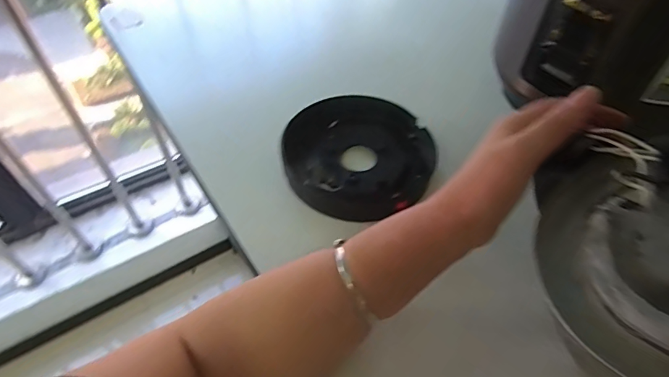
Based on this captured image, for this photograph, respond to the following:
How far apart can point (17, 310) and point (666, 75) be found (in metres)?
1.217

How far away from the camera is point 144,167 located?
1.134m

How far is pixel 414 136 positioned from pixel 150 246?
855 mm

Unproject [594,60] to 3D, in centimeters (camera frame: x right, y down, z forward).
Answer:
(24.8, -12.2, 38.2)

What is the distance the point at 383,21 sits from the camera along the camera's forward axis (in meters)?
0.986

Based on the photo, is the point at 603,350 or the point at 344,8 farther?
the point at 344,8

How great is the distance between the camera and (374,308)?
0.910 ft

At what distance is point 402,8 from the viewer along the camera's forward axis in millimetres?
968

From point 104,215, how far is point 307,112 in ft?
2.895

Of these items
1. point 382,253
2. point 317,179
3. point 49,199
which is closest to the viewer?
point 382,253

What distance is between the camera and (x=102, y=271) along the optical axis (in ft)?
3.408

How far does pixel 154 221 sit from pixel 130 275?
0.144 metres

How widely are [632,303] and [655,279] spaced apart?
0.024 metres

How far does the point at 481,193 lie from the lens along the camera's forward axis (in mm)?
242

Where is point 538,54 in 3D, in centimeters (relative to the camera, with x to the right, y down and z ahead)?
(21.2, -13.9, 41.8)

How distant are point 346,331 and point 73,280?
37.96 inches

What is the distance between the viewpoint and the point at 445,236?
0.828 ft

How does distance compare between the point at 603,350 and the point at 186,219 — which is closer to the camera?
the point at 603,350

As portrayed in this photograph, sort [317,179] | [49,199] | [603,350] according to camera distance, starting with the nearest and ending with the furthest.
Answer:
[603,350] → [317,179] → [49,199]

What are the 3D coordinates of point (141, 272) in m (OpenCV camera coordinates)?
(-0.465, 0.203, 1.048)

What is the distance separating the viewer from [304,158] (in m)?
0.425

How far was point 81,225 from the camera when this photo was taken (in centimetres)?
109.6
